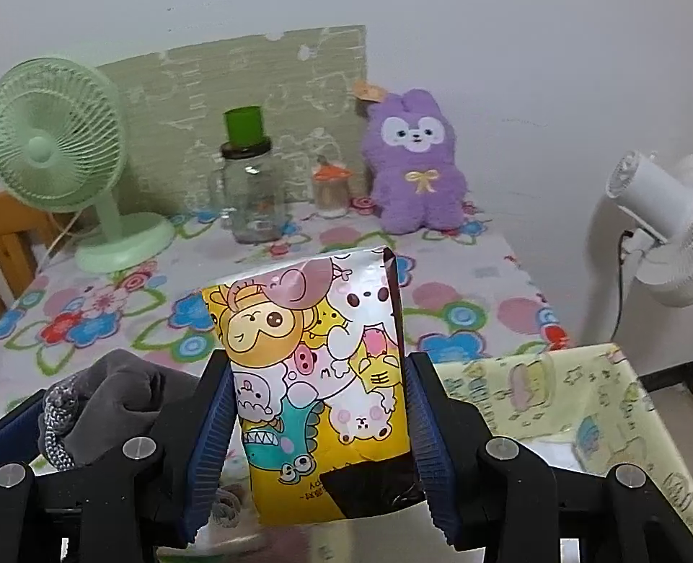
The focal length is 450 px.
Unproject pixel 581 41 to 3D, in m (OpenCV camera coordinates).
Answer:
(0.412, -0.400, 0.604)

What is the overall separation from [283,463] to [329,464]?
1.2cm

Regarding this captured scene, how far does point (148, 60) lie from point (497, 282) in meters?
0.61

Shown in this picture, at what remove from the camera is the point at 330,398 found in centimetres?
11.0

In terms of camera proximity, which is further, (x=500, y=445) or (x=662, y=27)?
(x=662, y=27)

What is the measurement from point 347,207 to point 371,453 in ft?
1.95

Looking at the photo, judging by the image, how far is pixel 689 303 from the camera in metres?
0.59

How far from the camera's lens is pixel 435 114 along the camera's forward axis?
620mm

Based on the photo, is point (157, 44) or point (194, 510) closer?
point (194, 510)

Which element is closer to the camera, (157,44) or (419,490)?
(419,490)

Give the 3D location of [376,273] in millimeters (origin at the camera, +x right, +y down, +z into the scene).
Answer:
(8, -2, 113)

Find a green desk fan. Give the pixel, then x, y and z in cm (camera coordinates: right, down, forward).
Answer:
(64, 160), at (-34.4, -14.4, 45.1)

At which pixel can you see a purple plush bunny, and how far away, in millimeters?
(417,160), 590 millimeters

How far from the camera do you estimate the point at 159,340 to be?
17.82 inches

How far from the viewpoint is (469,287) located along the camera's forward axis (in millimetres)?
498

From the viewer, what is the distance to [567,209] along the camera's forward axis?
2.544ft

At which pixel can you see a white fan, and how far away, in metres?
(676, 225), 0.585 metres

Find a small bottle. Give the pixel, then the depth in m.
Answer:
(329, 189), 0.648 m

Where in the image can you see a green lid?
(244, 127)

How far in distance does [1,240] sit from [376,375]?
0.93m

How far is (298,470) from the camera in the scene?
0.11 m

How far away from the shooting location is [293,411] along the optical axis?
10.9 centimetres

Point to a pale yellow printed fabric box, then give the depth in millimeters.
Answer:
[603,421], 253 millimeters
